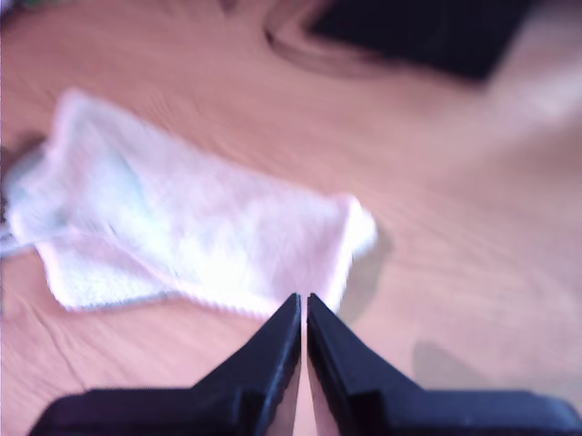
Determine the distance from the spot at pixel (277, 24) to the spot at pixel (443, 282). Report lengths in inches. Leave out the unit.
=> 12
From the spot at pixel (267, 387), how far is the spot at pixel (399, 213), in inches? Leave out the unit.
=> 9
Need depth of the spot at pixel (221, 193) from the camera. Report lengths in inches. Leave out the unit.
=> 12
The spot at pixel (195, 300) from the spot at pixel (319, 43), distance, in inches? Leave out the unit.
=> 10
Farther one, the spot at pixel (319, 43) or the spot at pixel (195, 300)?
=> spot at pixel (319, 43)
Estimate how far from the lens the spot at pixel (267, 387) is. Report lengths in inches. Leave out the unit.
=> 3
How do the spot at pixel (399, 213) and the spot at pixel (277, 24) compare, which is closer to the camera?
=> spot at pixel (399, 213)
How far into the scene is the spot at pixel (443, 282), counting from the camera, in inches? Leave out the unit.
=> 10
